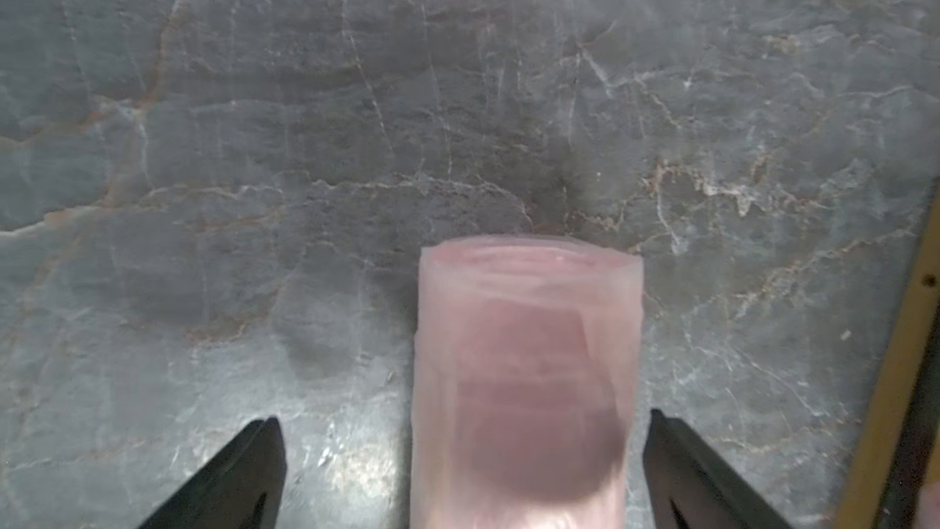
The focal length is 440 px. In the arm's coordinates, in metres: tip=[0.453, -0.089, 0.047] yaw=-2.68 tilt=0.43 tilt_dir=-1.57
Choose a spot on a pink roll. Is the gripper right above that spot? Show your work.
Pink roll: at (524, 377)
Going straight down, the gripper lands at: (457, 449)
Gap right in the picture ≈ 0.012 m
Gap up in the picture ≈ 0.019 m
Picture right, in the arm's axes = (cos(yaw), sin(yaw)) = (cos(-2.68), sin(-2.68)) = (-0.895, -0.445)
Picture up, in the arm's axes = (-sin(yaw), cos(yaw)) = (0.445, -0.895)
Move = gap right · picture right + gap up · picture up = 0.012 · (-0.895, -0.445) + 0.019 · (0.445, -0.895) = (-0.002, -0.022) m
Target = tip + move = (0.453, -0.089) + (-0.002, -0.022) = (0.451, -0.111) m
Length of the move = √((-0.002)² + (-0.022)²) = 0.022 m
Lined up (within 0.02 m)? 0.022 ≥ 0.02, so no
